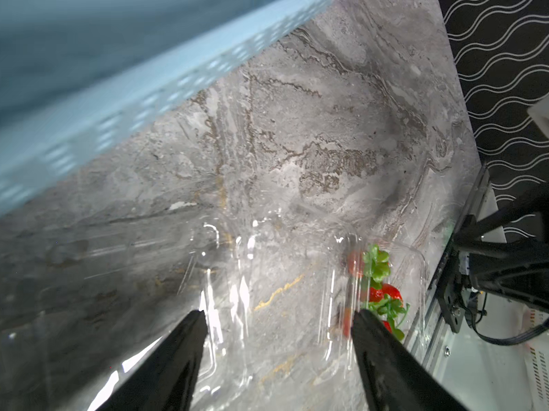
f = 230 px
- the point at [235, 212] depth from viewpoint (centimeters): 15.1
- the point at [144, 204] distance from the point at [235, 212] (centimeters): 5.1
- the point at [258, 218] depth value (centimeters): 16.0
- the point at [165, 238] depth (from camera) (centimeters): 12.7
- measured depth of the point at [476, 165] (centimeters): 47.3
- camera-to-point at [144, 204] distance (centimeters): 12.2
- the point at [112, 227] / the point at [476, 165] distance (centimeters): 63.0
